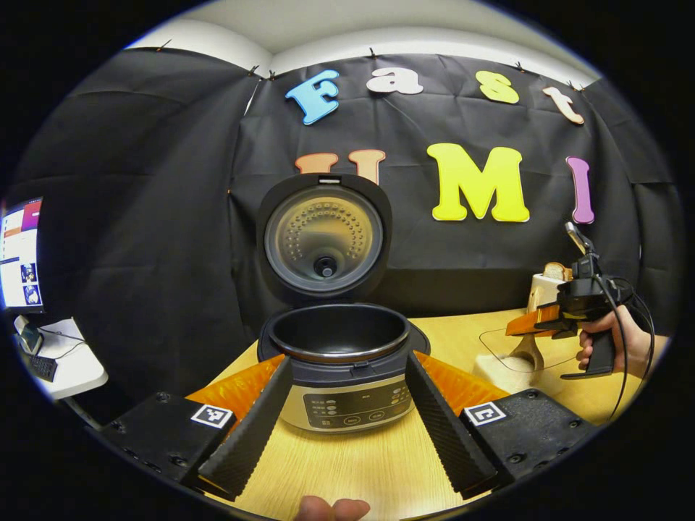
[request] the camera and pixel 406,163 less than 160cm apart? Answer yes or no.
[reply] Yes
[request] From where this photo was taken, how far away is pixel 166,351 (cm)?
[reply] Roughly 53.5cm
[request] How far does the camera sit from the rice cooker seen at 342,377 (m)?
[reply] Roughly 0.189m
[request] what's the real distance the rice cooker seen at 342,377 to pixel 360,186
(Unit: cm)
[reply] Roughly 28.6cm
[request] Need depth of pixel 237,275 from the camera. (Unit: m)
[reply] Roughly 0.803m
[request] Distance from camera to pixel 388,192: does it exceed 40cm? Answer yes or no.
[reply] Yes
